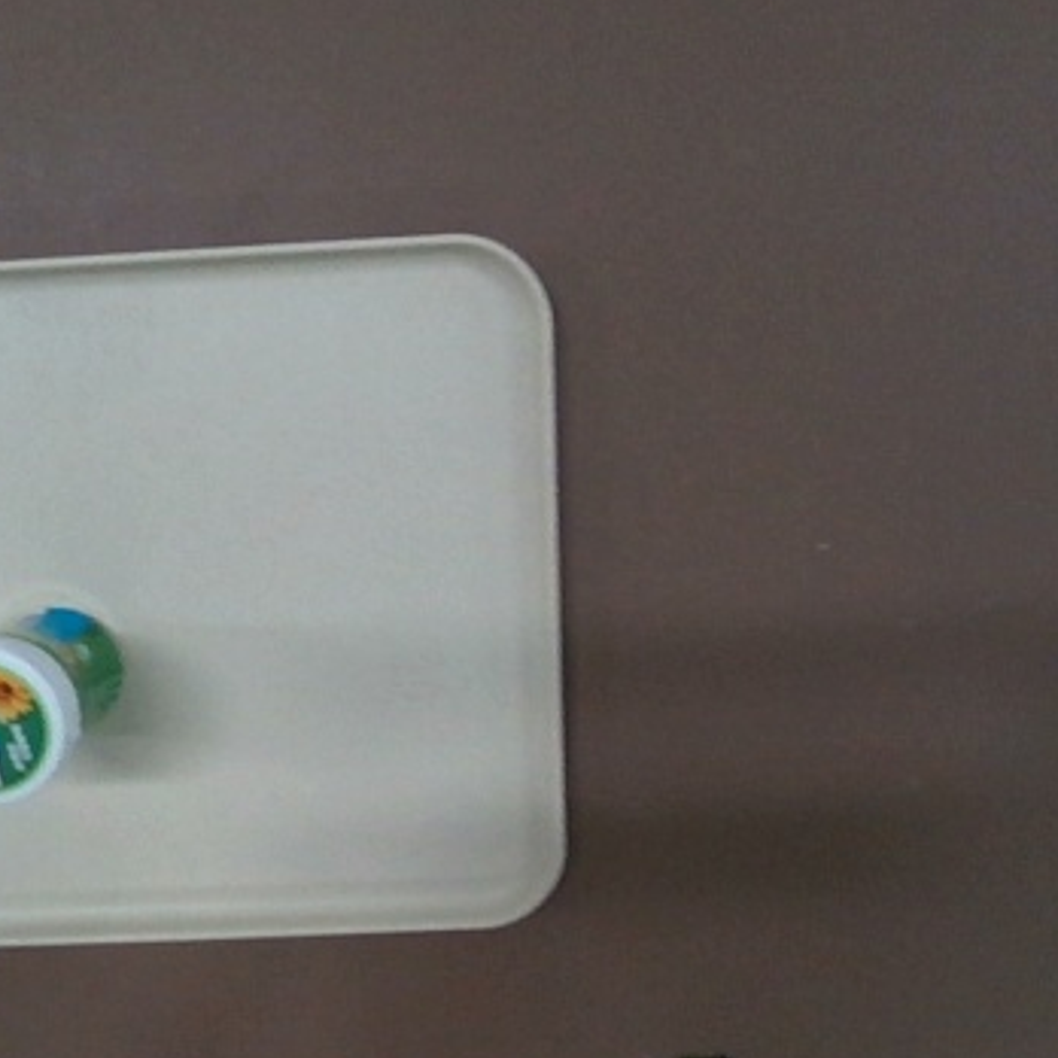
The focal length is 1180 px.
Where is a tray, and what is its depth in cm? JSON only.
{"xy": [302, 451], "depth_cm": 43.5}
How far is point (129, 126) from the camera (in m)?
0.41
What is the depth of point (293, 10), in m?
0.40
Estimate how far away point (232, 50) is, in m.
0.40
